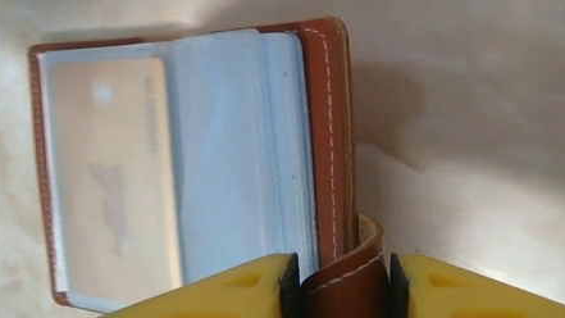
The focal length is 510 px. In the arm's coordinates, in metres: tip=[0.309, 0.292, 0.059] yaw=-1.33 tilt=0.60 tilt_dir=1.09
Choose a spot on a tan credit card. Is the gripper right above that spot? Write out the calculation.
Tan credit card: pixel (119, 159)
Going straight down, the gripper lands at: (347, 278)
Gap right in the image: about -0.102 m
Gap up in the image: about 0.007 m
Image right, in the arm's axes = (cos(yaw), sin(yaw)) = (cos(-1.33), sin(-1.33)) = (0.238, -0.971)
Image up, in the arm's axes = (-sin(yaw), cos(yaw)) = (0.971, 0.238)
Move = gap right * image right + gap up * image up = -0.102 * (0.238, -0.971) + 0.007 * (0.971, 0.238) = (-0.017, 0.101) m
Goal = tip + move = (0.309, 0.292) + (-0.017, 0.101) = (0.292, 0.393) m
Length of the move = sqrt((-0.017)^2 + 0.101^2) = 0.102 m
Lined up (within 0.02 m)? 0.102 >= 0.02, so no
